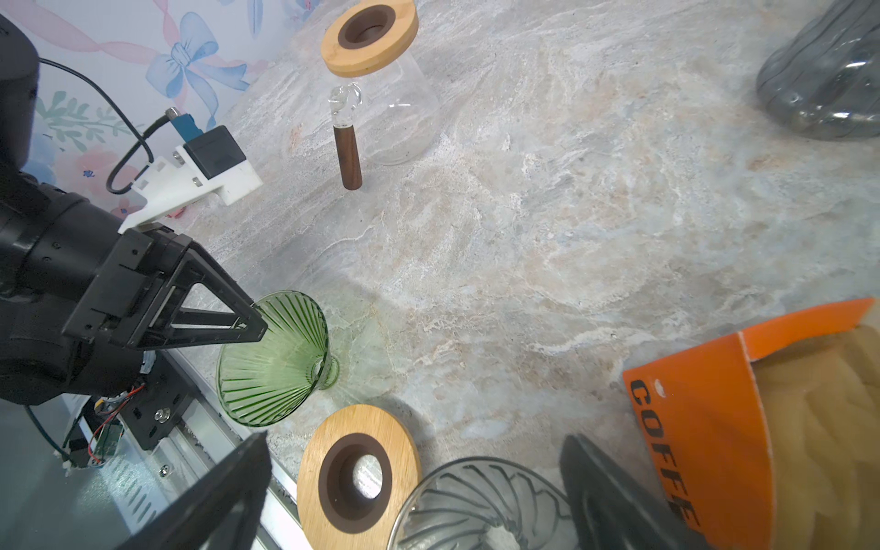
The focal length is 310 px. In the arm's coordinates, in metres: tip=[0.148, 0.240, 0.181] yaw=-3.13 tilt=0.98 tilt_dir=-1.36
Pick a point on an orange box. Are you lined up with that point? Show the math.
Orange box: at (690, 418)
Spot straight below the gripper: (477, 448)
Gap right in the picture ~ 0.119 m
Gap up in the picture ~ 0.012 m
Picture right, in the arm's axes = (cos(yaw), sin(yaw)) = (cos(-3.13), sin(-3.13)) = (-1.000, -0.012)
Picture up, in the arm's axes = (-sin(yaw), cos(yaw)) = (0.012, -1.000)
Move = gap right * picture right + gap up * picture up = 0.119 * (-1.000, -0.012) + 0.012 * (0.012, -1.000) = (-0.119, -0.013) m
Goal = tip + move = (0.148, 0.240) + (-0.119, -0.013) = (0.029, 0.227) m
Length of the move = sqrt((-0.119)**2 + (-0.013)**2) = 0.120 m
Lined up (within 0.02 m)? 0.120 >= 0.02, so no
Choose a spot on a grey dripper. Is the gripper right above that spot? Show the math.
Grey dripper: at (475, 504)
Spot straight below the gripper: (477, 448)
Gap right in the picture ~ 0.005 m
Gap up in the picture ~ -0.025 m
Picture right, in the arm's axes = (cos(yaw), sin(yaw)) = (cos(-3.13), sin(-3.13)) = (-1.000, -0.012)
Picture up, in the arm's axes = (-sin(yaw), cos(yaw)) = (0.012, -1.000)
Move = gap right * picture right + gap up * picture up = 0.005 * (-1.000, -0.012) + (-0.025) * (0.012, -1.000) = (-0.005, 0.025) m
Goal = tip + move = (0.148, 0.240) + (-0.005, 0.025) = (0.143, 0.265) m
Length of the move = sqrt((-0.005)**2 + 0.025**2) = 0.025 m
Lined up (within 0.02 m)? 0.025 >= 0.02, so no
